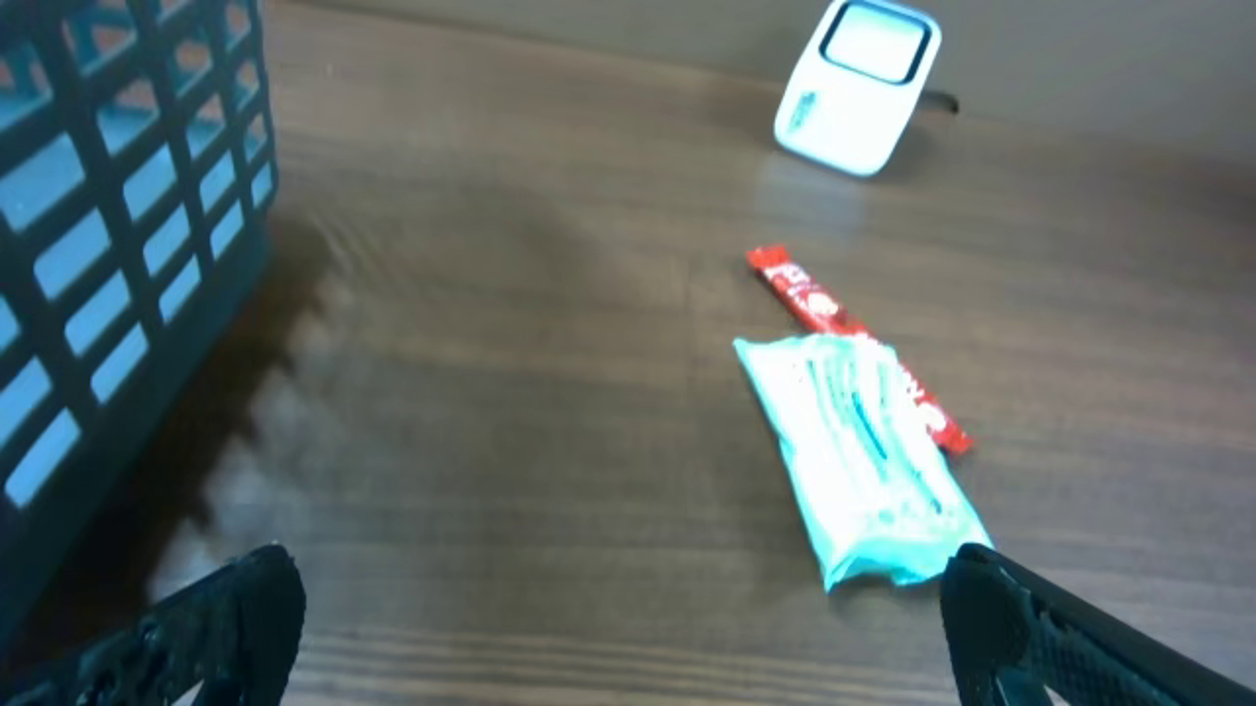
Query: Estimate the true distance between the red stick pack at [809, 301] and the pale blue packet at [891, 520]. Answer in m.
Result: 0.143 m
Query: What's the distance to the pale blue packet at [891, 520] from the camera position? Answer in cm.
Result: 24.5 cm
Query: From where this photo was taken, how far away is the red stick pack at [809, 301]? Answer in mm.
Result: 353 mm
